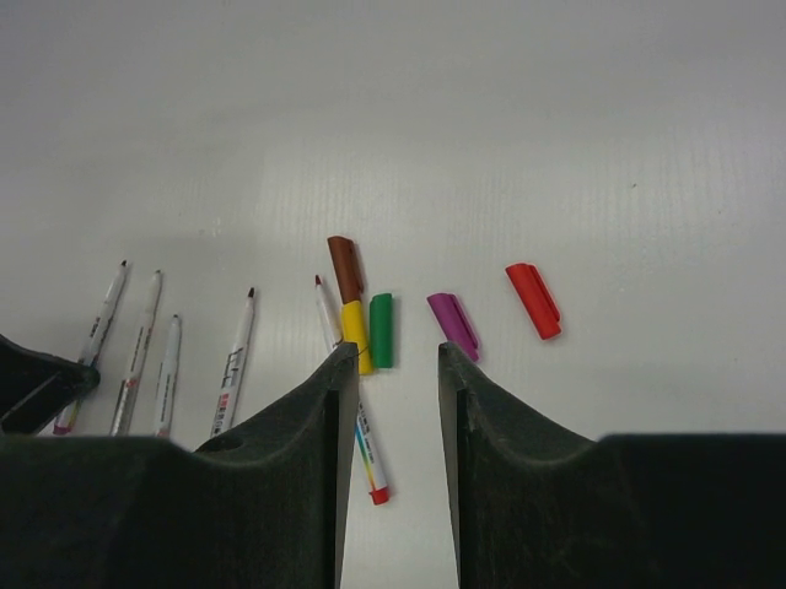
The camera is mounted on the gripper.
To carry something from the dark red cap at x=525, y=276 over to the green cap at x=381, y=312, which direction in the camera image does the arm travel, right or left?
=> Left
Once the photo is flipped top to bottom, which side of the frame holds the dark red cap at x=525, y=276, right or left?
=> Right
